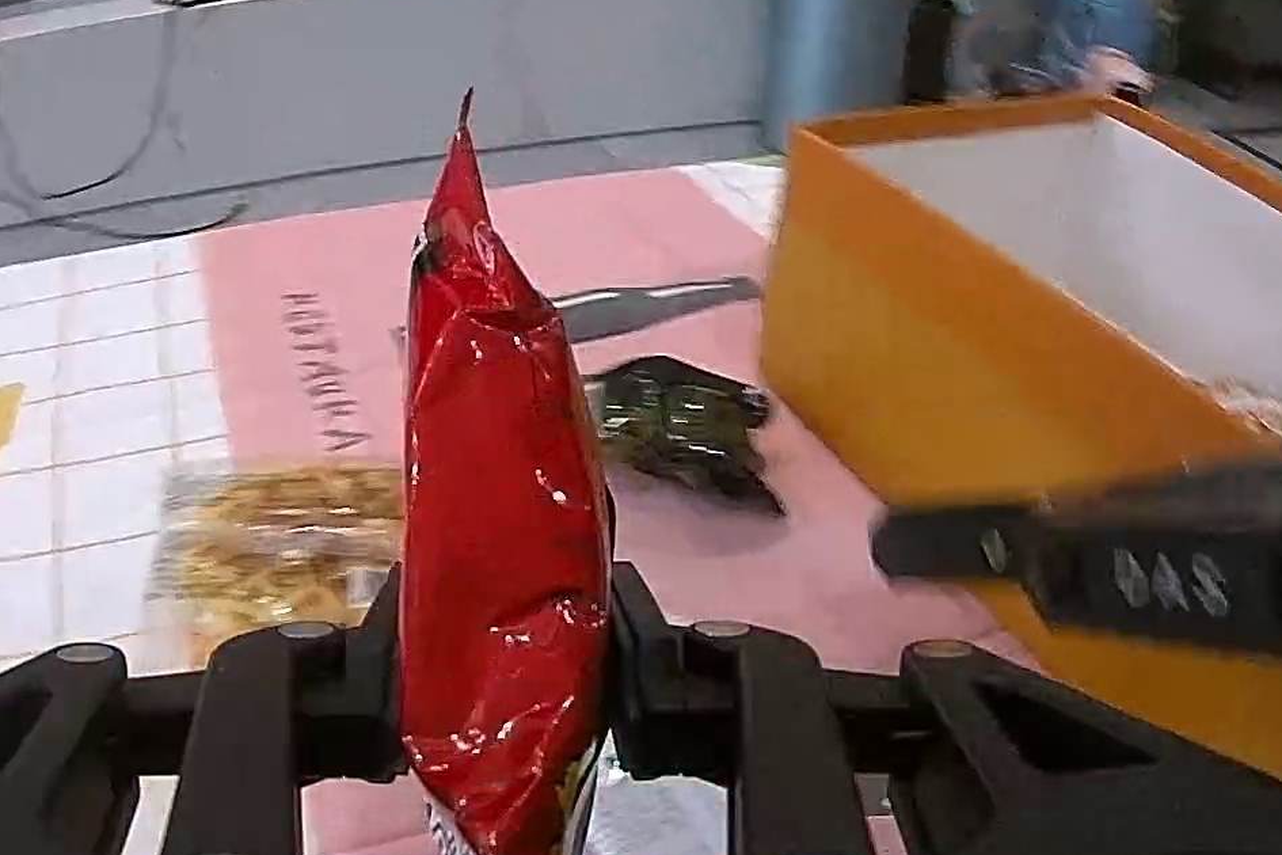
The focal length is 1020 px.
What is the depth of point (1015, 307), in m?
0.278
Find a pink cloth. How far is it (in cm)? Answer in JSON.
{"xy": [303, 284], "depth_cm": 49.2}
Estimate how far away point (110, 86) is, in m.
1.376
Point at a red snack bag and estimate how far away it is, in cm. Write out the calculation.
Location: (499, 500)
Opposite edges: (404, 480), (605, 484)
Size in pixels = sqrt((605 - 404)^2 + (484 - 480)^2) = 201 px
Actual size: about 2.3 cm
Depth = focal length * actual size / size in pixels = 1020 * 2.3 / 201 = 11.7 cm
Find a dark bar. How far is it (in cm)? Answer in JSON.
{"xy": [1198, 567], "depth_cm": 11.2}
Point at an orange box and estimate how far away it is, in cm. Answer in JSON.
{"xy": [927, 363], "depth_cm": 32.0}
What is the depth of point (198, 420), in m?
0.400
